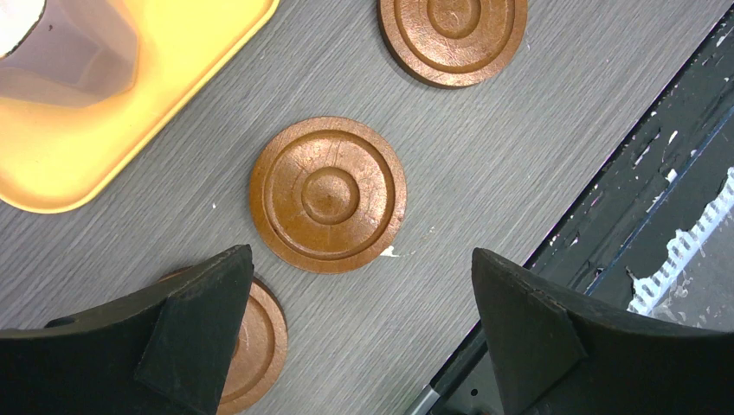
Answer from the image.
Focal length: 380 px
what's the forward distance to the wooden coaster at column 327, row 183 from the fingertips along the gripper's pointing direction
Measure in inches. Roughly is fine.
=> About 4 inches along the axis.
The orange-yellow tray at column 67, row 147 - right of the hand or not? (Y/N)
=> N
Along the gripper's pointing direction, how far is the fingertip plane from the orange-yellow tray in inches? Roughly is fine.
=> It's 4 inches.
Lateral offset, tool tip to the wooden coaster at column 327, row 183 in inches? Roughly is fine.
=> 1 inch to the left, approximately.
